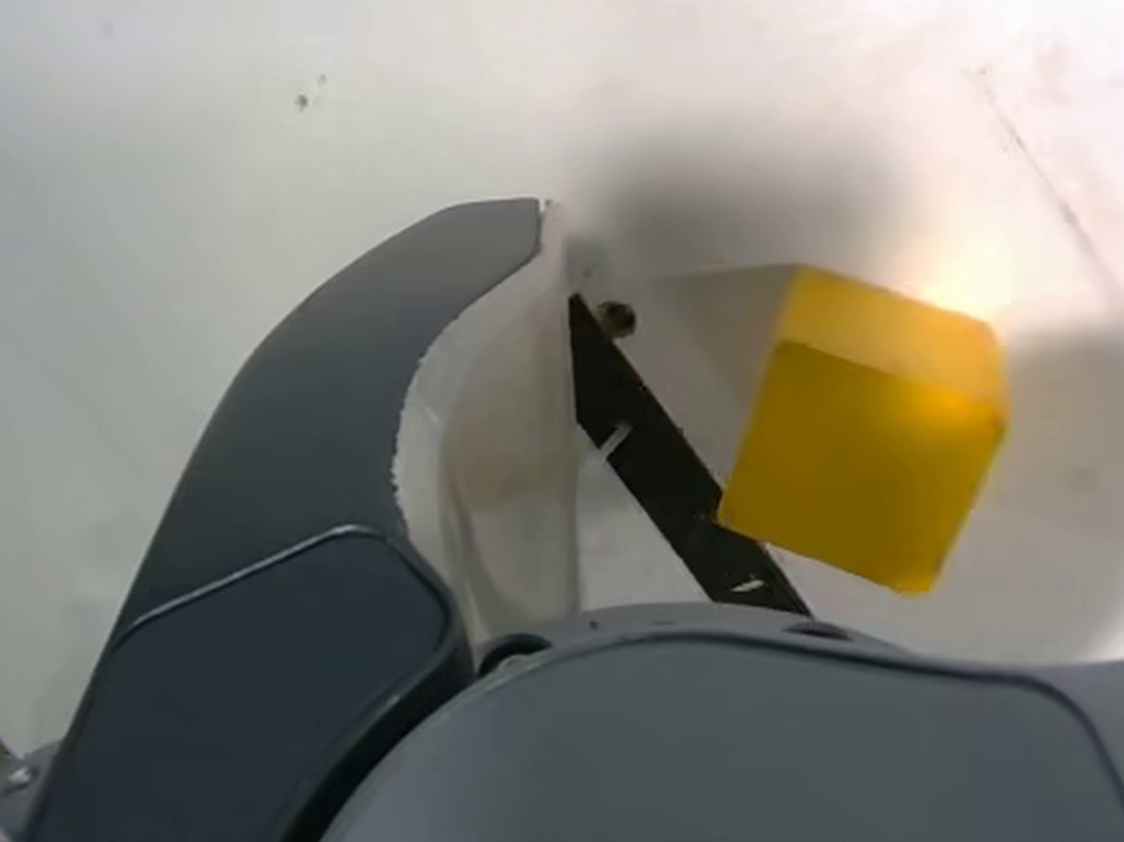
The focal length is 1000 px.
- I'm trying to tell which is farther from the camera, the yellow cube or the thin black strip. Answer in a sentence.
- It's the thin black strip.
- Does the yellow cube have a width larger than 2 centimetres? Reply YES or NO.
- YES
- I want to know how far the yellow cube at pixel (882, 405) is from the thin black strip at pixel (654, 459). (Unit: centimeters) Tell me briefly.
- Close to 7.5 centimetres.
